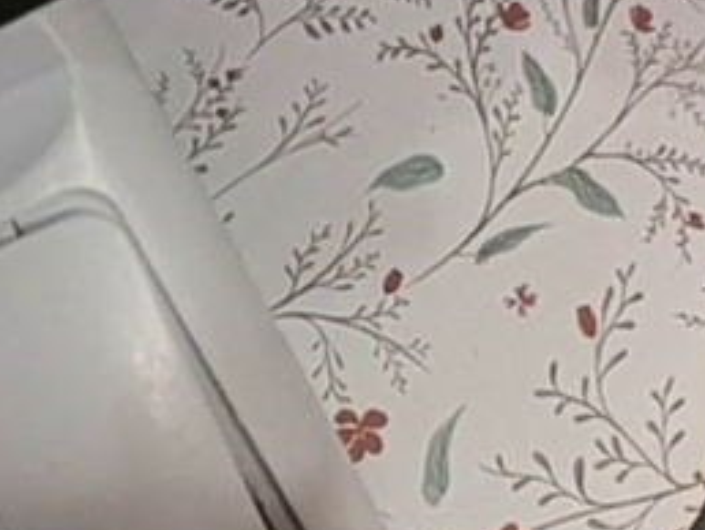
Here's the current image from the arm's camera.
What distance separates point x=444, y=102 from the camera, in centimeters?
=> The depth is 30.7cm.
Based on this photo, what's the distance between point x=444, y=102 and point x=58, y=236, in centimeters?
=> Roughly 22.9cm.
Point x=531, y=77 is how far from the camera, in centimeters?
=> About 31.9cm.
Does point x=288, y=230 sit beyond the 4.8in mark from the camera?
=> Yes
